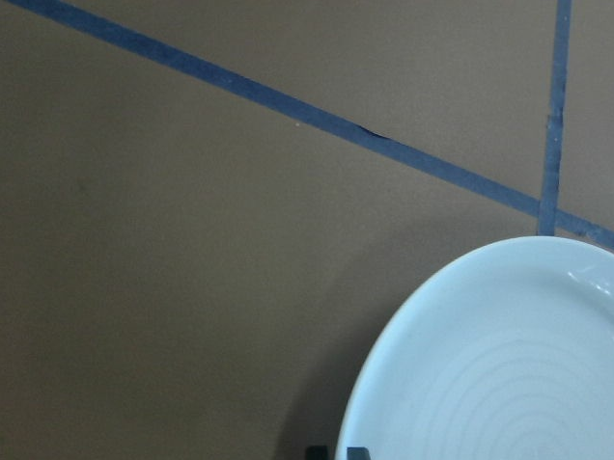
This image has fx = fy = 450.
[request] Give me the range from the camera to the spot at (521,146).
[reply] approx. 23 cm
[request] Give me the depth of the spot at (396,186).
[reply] approx. 20 cm
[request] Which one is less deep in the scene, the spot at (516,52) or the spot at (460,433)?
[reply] the spot at (460,433)
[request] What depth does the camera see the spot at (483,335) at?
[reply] approx. 18 cm
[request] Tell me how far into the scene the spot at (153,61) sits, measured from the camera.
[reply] approx. 19 cm
